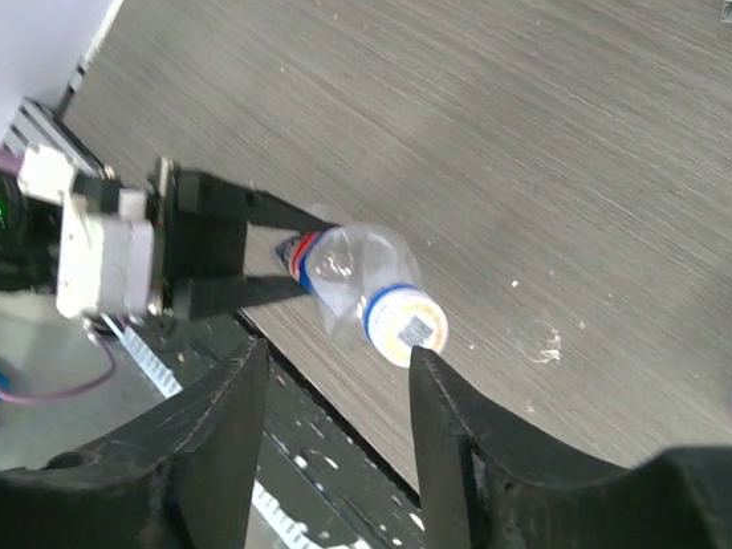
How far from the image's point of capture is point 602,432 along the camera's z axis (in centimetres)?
42.7

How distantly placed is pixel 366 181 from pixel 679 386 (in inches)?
11.78

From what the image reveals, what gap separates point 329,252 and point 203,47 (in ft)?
1.427

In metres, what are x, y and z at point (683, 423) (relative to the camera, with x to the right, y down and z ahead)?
(0.222, 0.105, 0.405)

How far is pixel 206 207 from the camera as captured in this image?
29.0cm

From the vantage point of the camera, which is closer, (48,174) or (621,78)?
(48,174)

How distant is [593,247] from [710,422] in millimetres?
144

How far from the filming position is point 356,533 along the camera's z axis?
1.669ft

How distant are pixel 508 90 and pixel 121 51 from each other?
477mm

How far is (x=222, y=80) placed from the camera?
60.9 centimetres

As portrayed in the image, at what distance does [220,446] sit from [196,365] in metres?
0.541

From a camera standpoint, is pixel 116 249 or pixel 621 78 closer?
pixel 116 249

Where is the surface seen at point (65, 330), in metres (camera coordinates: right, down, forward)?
(-0.377, 0.071, 0.701)

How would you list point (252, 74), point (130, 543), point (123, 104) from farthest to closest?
point (123, 104), point (252, 74), point (130, 543)

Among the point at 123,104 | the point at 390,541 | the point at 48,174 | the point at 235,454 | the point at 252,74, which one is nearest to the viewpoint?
the point at 235,454

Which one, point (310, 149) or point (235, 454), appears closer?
point (235, 454)

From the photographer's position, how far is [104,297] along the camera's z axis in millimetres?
233

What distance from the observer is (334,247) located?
293 mm

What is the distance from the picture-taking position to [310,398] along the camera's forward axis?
540 mm

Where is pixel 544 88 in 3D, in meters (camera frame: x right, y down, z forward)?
(0.140, -0.147, 0.460)

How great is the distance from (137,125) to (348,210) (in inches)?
12.07

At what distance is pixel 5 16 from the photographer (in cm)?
68.0

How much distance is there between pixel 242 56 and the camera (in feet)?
1.963
